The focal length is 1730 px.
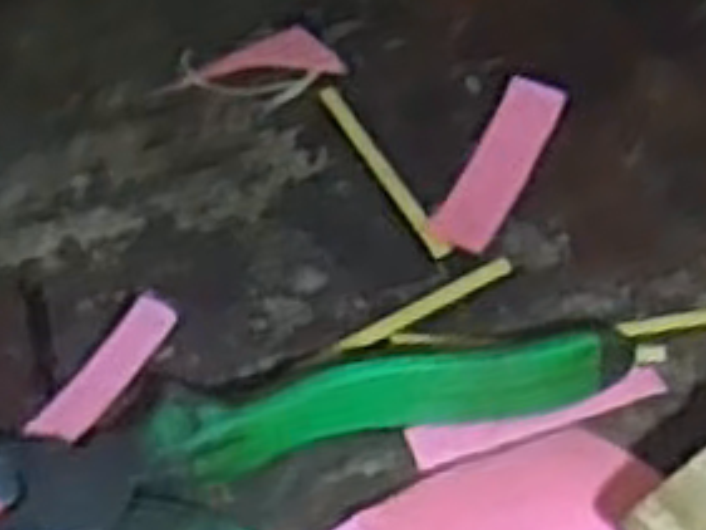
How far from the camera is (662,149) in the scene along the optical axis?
0.54 m

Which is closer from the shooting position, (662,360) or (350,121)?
(662,360)

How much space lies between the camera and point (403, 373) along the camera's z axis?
452 millimetres

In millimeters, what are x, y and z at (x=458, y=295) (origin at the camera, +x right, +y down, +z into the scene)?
(29, 8, 494)

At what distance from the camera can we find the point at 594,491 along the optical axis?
43.6cm

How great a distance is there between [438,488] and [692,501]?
69 millimetres

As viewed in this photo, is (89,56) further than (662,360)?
Yes

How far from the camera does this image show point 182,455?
0.43 m

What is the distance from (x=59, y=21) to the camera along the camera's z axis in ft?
1.87

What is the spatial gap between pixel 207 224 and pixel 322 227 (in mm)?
34

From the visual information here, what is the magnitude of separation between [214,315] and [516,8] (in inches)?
6.59

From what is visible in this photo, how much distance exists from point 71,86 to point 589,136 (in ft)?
0.53

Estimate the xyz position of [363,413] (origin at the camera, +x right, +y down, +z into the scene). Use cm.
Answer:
(0.2, 3.8, 45.0)

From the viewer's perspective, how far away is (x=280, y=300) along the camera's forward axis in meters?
0.49

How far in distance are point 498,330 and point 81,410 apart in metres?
0.12

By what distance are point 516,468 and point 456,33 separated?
0.584 feet

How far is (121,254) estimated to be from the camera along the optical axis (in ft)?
1.63

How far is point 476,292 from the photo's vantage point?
49.7 cm

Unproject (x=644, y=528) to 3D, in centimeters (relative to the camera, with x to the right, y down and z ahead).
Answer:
(6.3, 5.7, 39.1)

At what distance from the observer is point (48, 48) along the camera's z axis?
56.0 cm
